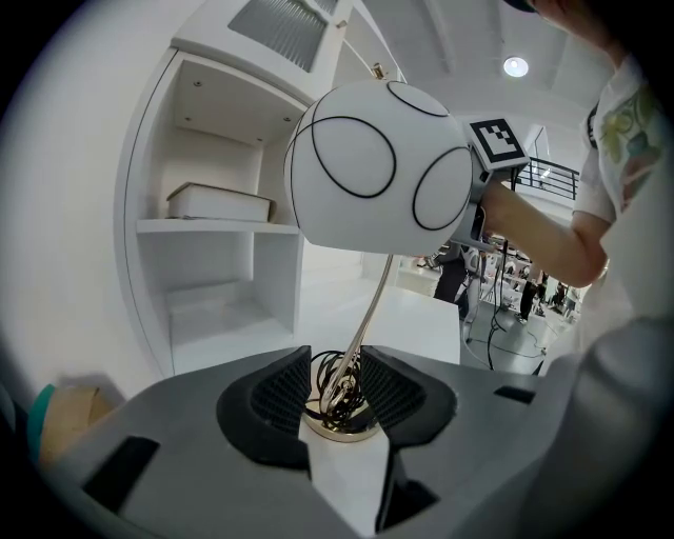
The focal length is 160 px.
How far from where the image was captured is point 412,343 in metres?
0.378

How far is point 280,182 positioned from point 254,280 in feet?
0.963

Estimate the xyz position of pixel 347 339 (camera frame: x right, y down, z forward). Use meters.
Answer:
(0.022, 0.173, 0.369)

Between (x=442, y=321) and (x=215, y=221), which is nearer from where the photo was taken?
(x=215, y=221)

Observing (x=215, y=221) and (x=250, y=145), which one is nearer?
(x=215, y=221)

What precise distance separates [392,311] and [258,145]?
27.39 inches

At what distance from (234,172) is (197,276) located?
0.303 meters

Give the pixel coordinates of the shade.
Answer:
[369,170]

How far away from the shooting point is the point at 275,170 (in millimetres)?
338

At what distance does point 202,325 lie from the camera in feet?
0.970

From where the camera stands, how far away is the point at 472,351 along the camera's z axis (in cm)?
139.4

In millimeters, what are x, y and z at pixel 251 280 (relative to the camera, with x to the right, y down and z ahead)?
(-272, 36, 462)

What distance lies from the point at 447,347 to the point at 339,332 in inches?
11.97

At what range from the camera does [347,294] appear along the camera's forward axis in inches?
26.14

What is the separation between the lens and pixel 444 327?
1.553 feet

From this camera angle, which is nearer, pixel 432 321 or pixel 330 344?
pixel 330 344

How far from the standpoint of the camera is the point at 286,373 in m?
0.067

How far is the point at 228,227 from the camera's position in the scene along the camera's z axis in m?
0.202
